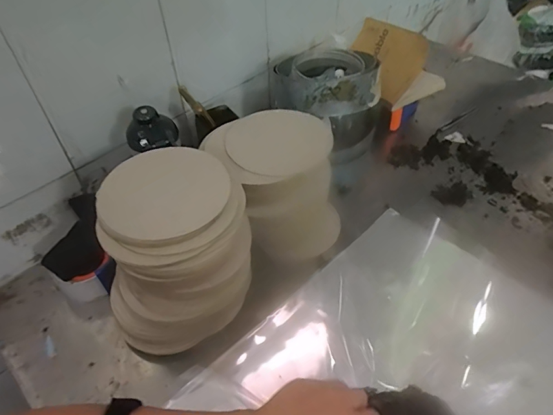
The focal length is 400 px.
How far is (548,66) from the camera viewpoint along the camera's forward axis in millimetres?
1228

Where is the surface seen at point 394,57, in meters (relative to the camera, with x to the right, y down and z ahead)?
(0.237, -0.301, 0.809)

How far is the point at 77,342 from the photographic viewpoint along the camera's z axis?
1.778 feet

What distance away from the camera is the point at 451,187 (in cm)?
72.9

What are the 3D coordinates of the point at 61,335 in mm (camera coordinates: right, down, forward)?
(-294, 175, 548)

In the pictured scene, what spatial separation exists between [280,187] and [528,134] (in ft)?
1.89

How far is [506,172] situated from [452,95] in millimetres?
270

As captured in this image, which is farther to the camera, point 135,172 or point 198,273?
point 135,172

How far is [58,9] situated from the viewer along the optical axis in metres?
0.69

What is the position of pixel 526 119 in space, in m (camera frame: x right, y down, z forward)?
(0.527, -0.186, 0.846)

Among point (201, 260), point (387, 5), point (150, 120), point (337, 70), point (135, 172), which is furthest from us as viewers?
point (387, 5)

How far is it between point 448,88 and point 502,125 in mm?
167

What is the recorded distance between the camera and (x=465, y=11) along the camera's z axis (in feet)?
4.14

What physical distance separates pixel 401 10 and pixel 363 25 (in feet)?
0.60

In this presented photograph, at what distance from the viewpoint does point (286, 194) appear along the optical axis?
56.8cm

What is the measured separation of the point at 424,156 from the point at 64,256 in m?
0.65

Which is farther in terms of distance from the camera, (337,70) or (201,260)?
(337,70)

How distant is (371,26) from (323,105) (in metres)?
0.36

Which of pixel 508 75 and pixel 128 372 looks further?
pixel 508 75

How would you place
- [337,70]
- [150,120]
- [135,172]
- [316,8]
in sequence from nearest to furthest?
[135,172], [150,120], [337,70], [316,8]

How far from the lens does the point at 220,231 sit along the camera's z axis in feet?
1.44

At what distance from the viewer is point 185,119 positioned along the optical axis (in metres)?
0.70

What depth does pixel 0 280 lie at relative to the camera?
597 mm
